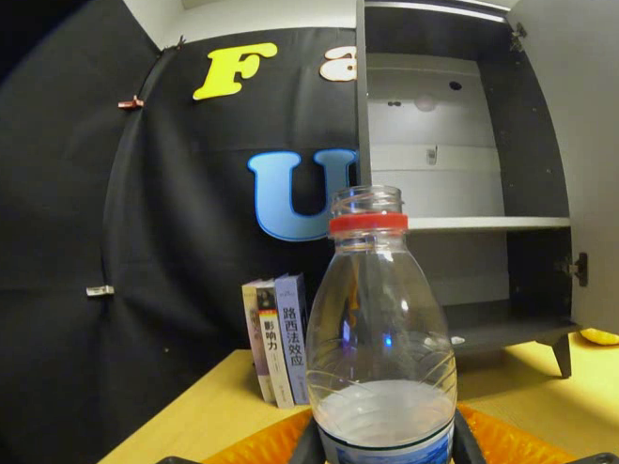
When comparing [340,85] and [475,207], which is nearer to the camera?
[475,207]

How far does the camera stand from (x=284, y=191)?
86.4cm

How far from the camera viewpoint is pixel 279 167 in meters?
0.872

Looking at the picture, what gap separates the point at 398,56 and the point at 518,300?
816mm

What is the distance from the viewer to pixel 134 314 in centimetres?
83.7

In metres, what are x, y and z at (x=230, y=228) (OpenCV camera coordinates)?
(-0.234, -0.015, 0.866)

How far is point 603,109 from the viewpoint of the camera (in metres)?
0.237

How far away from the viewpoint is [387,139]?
67.6 cm

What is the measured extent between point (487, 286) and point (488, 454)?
2.047 feet

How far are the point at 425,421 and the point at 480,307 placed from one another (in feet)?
1.861

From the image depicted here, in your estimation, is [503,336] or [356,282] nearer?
[356,282]

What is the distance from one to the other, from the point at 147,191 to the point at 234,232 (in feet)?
1.189

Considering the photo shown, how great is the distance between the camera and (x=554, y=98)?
1.165ft

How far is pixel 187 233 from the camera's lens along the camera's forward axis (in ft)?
2.850

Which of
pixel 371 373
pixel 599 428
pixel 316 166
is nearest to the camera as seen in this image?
pixel 371 373

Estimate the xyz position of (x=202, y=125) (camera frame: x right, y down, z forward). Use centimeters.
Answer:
(-37.5, -40.3, 90.7)

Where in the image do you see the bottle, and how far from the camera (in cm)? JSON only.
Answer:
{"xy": [381, 367], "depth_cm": 8.6}

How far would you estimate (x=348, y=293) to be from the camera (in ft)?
0.324
